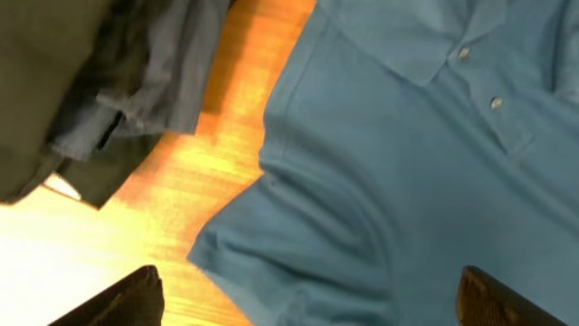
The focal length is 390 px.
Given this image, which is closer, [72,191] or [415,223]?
[72,191]

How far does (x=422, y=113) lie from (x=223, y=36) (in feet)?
0.631

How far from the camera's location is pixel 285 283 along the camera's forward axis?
1.193 ft

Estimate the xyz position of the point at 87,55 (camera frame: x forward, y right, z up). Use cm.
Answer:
(21.6, -11.1, 6.0)

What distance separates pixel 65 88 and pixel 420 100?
28.1cm

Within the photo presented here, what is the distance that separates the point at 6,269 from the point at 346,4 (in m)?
0.367

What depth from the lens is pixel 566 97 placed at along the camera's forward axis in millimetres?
365

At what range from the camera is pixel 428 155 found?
14.19 inches

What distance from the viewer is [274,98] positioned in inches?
13.26

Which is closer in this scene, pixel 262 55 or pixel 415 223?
pixel 262 55

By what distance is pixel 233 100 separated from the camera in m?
0.334

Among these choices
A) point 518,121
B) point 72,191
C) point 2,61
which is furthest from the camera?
point 518,121

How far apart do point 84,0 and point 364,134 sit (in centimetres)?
23.8

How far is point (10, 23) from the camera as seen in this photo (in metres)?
0.199

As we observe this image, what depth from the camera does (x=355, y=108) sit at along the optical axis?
34.6 centimetres

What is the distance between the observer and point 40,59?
0.210 m

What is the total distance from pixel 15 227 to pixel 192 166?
152 mm

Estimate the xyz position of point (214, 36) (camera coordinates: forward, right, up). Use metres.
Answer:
(0.278, -0.053, 0.092)

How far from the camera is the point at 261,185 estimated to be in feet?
1.143

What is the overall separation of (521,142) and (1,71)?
415mm

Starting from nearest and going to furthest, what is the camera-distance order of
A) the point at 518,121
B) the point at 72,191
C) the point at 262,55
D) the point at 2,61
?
the point at 2,61 < the point at 72,191 < the point at 262,55 < the point at 518,121

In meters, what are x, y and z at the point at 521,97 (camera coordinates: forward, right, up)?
(0.361, 0.229, 0.064)

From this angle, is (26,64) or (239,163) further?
(239,163)
